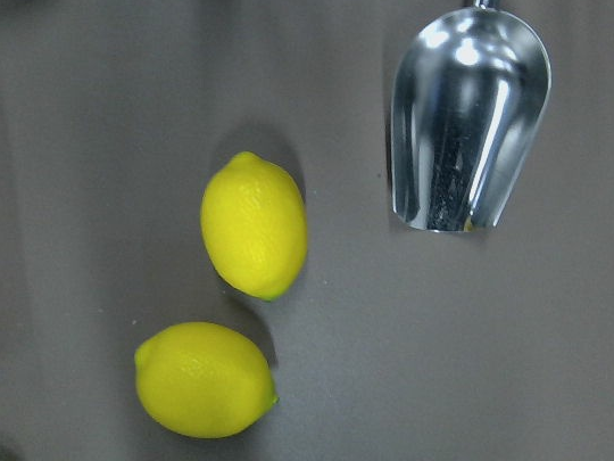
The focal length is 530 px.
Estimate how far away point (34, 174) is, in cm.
35.3
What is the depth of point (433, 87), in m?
0.330
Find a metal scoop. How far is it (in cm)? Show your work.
Pixel: (473, 76)
Edges: (408, 52), (546, 98)
Span in pixels = √((546 - 408)² + (98 - 52)²) = 145 px
Physical span ≈ 9.1 cm
Depth = focal length × physical span / span in pixels = 530 × 9.1 / 145 = 33.3 cm
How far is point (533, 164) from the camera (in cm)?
36.7
